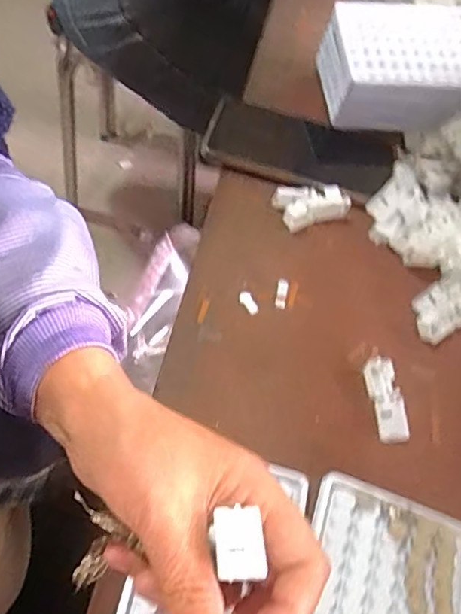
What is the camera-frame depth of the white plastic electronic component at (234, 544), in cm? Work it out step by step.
Opposite edges: (237, 504), (237, 583)
Real size parallel to the image plane ~ 3.3 cm
Size in pixels = 583 - 504 = 79 px
Focal length ~ 540 px
Distance from the camera = focal length * real size / size in pixels = 540 * 3.3 / 79 = 22.6 cm
